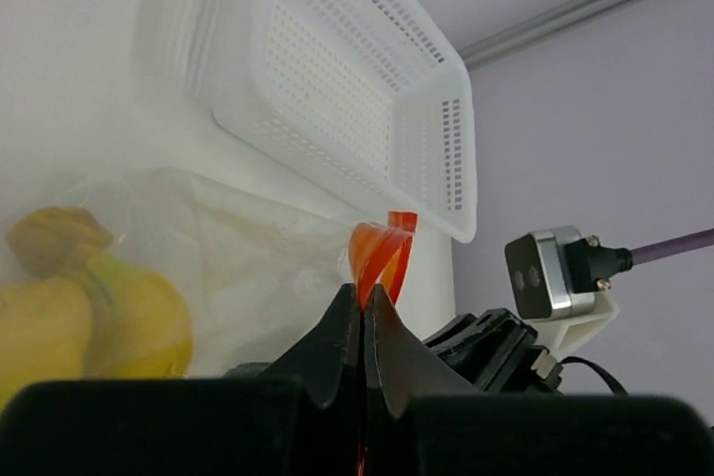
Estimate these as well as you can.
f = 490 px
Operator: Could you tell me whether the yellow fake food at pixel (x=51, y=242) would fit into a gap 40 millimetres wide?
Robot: No
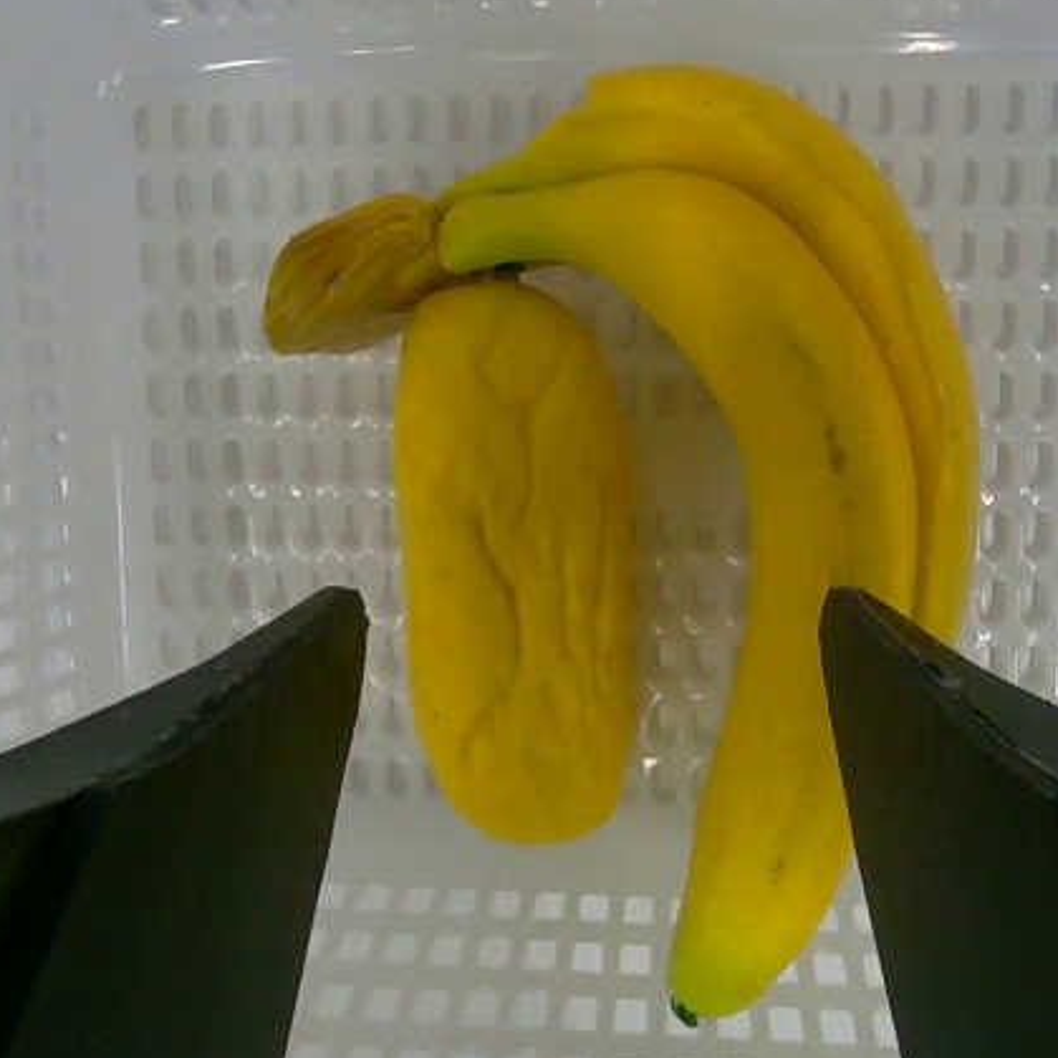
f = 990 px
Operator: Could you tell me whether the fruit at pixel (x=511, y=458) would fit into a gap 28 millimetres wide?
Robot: No
